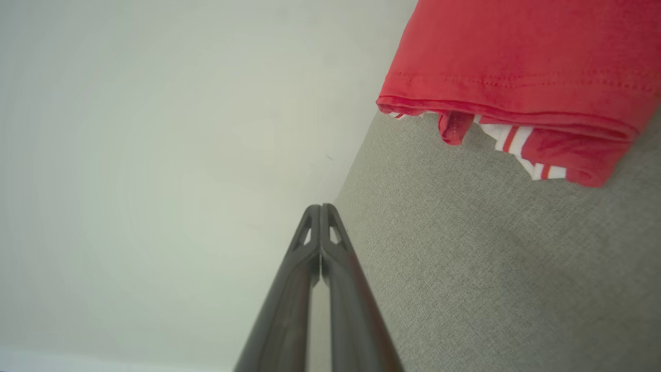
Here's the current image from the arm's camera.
Please tell me the depth of the point at (416, 184) as seen from the camera. (in centimetres) Round it.

About 27 cm.

Estimate how far from the lens the point at (273, 192) is. (in centimetres) Round it.

About 57 cm.

Can you tell how far the point at (199, 224) is from the camera (centimetres)? Round it.

About 56 cm.

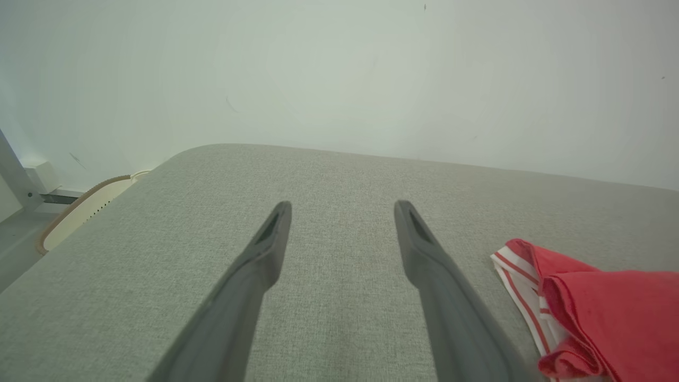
Please tell me the depth of the point at (471, 48) as seen from the camera. (in centimetres) Round it.

About 52 cm.

Estimate how far from the lens the point at (233, 230) is. (in centimetres) Round it.

About 26 cm.

Can you tell how far the point at (91, 200) is from the camera (centimetres)? Round it.

About 64 cm.

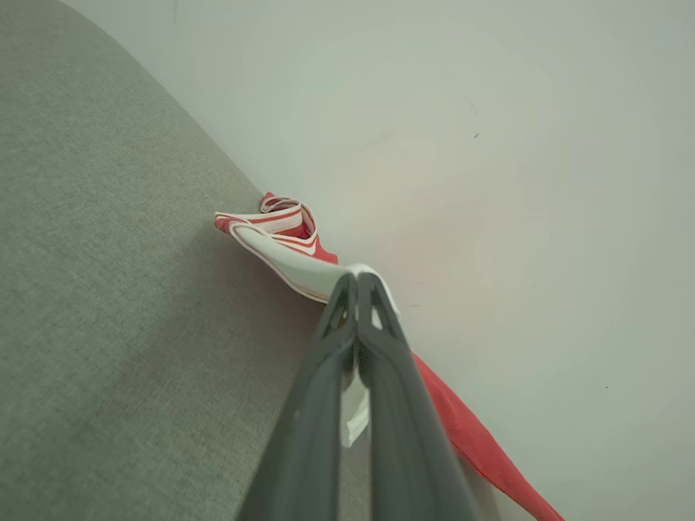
Please tell me the depth of the point at (27, 62) as seen from the camera. (in centimetres) Round it.

About 27 cm.

Estimate how far from the lens the point at (485, 412) is. (in centimetres) Round it.

About 69 cm.

Can you tell how far the point at (79, 476) is from the camera (centimetres)? Round it.

About 13 cm.

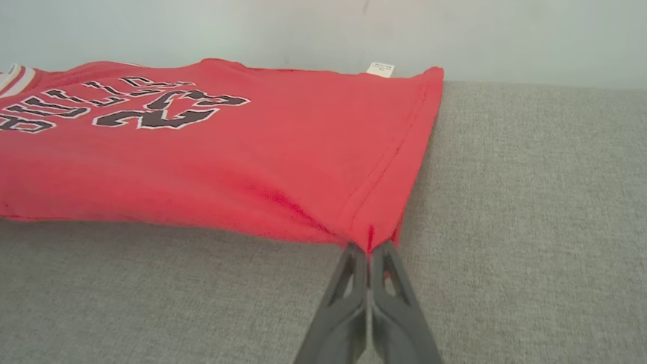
Please tell me the depth of the point at (578, 68) as seen from the camera. (in centimetres) Round it.

About 39 cm.

Estimate how far from the lens the point at (304, 250) is. (in centimetres) Round it.

About 20 cm.

Can you tell how far the point at (495, 316) is from the camera (centimetres)? Round it.

About 14 cm.

